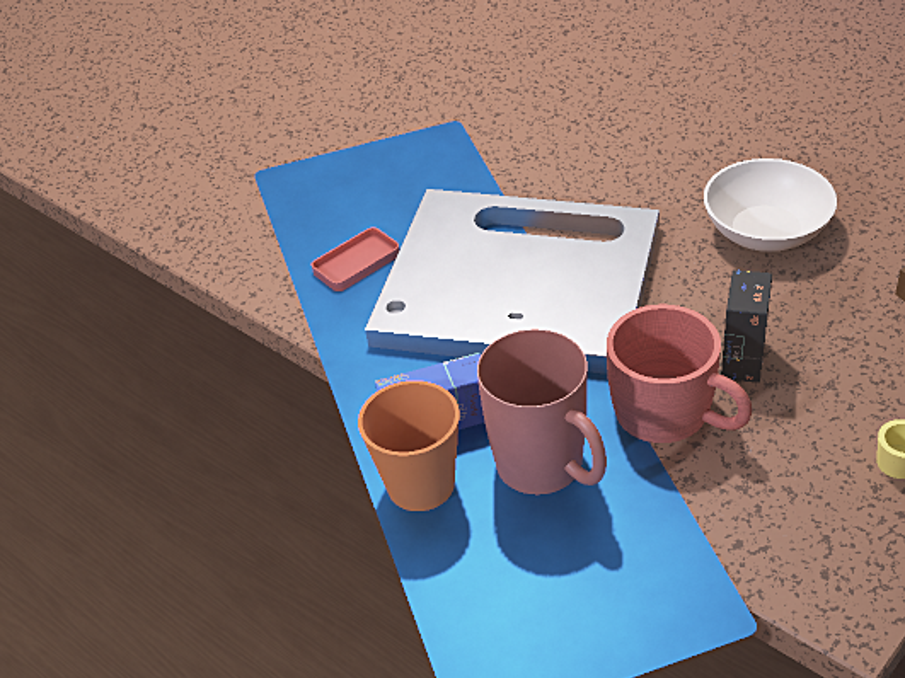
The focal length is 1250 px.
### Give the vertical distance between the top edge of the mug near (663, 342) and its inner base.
Approx. 0.066 meters.

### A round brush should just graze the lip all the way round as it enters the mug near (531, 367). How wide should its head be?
Approx. 0.075 meters.

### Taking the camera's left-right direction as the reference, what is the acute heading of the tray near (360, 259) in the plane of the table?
Approx. 41 degrees.

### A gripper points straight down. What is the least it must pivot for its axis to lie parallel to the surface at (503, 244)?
Approx. 90 degrees.

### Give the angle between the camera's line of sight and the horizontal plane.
Approx. 43 degrees.

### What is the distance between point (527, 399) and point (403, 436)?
Approx. 0.098 meters.

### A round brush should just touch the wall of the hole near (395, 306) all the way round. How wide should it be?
Approx. 0.016 meters.

